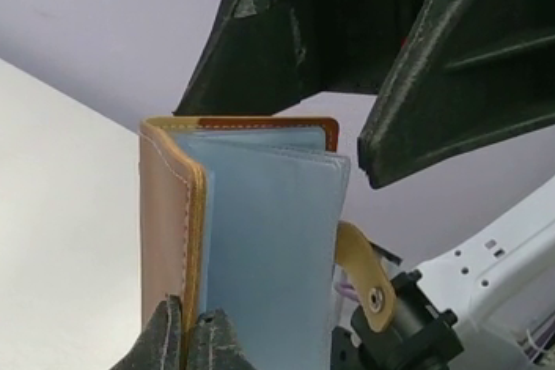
The wallet at (241, 191) is located 40 mm from the end effector's fingertips.
